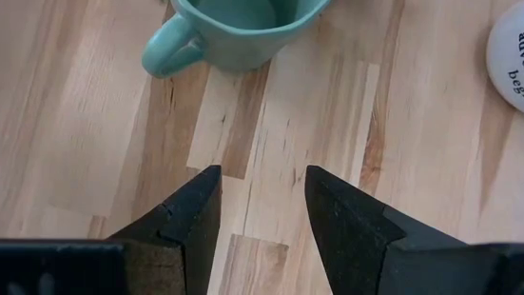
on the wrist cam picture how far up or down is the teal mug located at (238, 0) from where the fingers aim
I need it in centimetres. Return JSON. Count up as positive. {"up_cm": 6.6}
